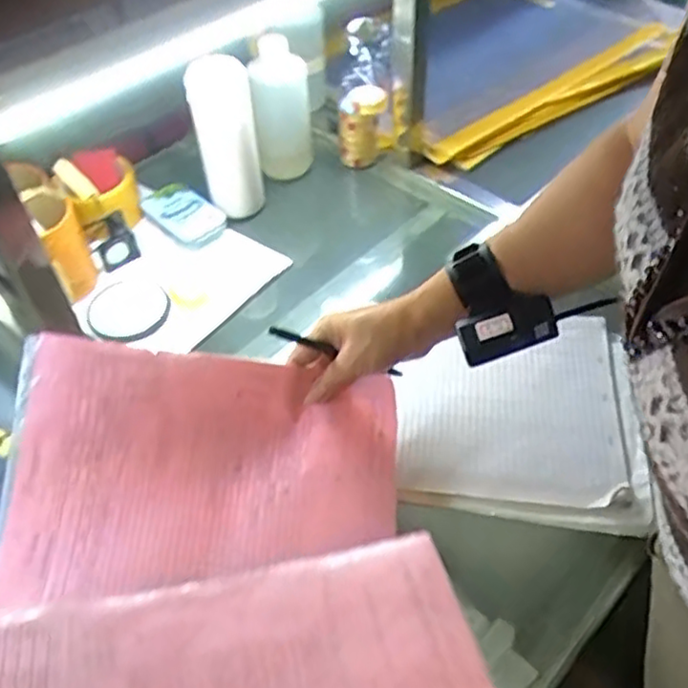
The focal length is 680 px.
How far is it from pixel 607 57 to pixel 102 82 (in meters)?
0.81

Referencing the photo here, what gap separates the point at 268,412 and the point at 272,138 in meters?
0.41

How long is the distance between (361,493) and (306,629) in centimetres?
15.1

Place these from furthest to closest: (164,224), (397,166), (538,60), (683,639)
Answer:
(538,60) > (397,166) > (164,224) > (683,639)

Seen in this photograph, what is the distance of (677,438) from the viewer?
9.44 inches

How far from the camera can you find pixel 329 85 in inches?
40.20

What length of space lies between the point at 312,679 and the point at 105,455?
0.26m

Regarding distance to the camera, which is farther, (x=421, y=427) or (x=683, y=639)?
(x=421, y=427)

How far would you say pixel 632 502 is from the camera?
0.56 metres

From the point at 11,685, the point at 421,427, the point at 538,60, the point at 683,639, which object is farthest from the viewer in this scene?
the point at 538,60

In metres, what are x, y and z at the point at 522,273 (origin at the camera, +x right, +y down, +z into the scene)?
(0.131, -0.052, 0.502)

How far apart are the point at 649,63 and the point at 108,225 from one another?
2.841ft

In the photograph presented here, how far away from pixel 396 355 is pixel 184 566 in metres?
0.23

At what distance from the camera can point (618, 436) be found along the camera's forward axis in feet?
2.00

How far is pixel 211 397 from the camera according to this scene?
0.55m

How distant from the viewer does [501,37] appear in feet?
3.79

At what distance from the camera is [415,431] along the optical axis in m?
0.61

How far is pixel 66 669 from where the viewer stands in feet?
1.23

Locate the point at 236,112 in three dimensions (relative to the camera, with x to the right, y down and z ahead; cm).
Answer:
(-12.5, -26.8, 79.2)

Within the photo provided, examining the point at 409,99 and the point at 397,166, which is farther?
the point at 397,166

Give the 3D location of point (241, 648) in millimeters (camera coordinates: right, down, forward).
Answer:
(-60, 178, 400)

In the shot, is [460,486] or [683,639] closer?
[683,639]

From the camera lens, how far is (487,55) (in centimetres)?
112.7
